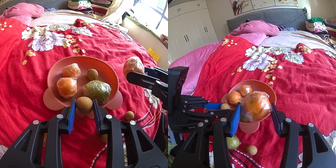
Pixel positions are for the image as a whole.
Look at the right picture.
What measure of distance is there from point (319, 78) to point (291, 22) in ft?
6.098

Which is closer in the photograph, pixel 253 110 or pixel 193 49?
pixel 253 110

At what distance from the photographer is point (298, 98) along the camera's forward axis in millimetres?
179

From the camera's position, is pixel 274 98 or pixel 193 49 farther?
pixel 193 49

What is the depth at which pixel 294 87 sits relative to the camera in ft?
0.679

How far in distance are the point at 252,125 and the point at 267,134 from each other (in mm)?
38

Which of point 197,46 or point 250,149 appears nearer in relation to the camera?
point 250,149

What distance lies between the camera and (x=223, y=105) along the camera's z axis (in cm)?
17.8

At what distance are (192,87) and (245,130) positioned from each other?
0.396 m

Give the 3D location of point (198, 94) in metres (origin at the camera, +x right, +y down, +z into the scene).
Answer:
(-0.270, 0.049, 0.330)

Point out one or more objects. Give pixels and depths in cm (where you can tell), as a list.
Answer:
- wrapped orange [256,105]: 9.8 cm
- grey quilted headboard [282,16]

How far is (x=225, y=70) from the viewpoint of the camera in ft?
1.333

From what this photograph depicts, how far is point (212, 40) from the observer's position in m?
2.238

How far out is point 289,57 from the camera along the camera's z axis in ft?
1.055

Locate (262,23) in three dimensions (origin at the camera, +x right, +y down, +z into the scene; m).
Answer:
(0.114, -0.730, 0.751)

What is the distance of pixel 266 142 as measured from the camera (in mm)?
129

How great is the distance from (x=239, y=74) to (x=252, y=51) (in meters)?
0.251

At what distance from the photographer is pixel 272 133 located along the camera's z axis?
13.9cm
